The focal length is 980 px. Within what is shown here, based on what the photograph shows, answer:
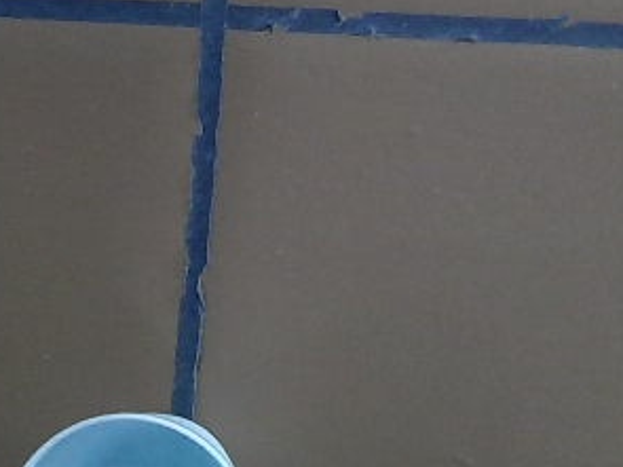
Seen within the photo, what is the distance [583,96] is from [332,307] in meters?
0.123

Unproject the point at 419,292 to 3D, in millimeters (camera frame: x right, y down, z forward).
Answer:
(40, 22, 375)

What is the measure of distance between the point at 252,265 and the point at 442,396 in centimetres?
8.7

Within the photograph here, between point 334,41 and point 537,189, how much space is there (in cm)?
9.5

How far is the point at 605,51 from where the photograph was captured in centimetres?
38.2

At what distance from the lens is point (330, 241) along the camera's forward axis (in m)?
0.375

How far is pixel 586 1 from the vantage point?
0.383m

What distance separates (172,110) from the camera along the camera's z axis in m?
0.376

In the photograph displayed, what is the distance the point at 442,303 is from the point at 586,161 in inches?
2.97

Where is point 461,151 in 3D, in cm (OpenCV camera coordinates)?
(5.6, -3.1, 37.8)

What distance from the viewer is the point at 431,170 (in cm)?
37.8

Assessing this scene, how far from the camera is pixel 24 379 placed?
368mm

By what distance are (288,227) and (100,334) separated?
8.3cm

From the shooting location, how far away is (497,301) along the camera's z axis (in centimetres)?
37.6

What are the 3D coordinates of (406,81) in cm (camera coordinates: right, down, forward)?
(3.6, -5.8, 37.9)

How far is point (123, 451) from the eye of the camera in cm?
35.0

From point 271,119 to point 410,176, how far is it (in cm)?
5.7

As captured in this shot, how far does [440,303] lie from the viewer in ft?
1.230
